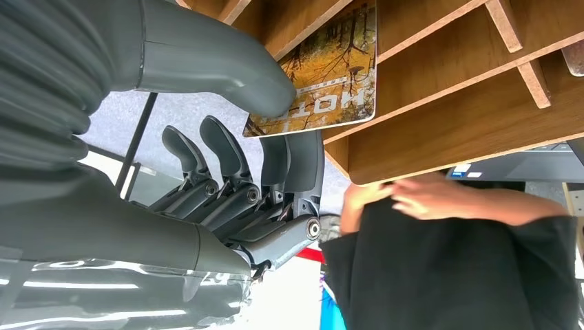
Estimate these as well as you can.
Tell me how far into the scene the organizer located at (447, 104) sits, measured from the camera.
12.6 centimetres

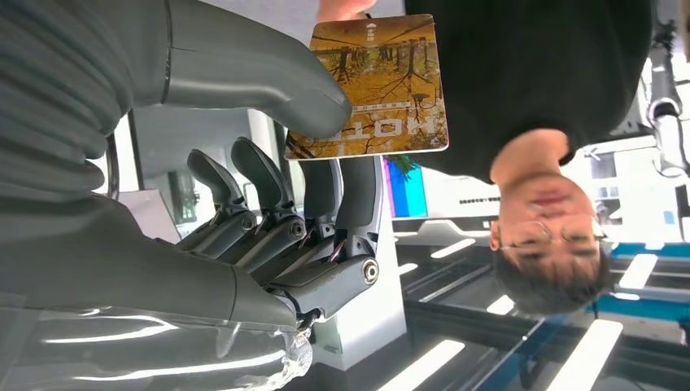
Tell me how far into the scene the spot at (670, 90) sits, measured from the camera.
144.0 centimetres

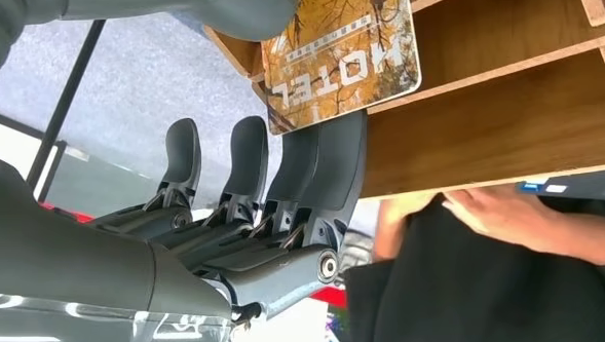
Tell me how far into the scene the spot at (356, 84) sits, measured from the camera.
11.2 centimetres

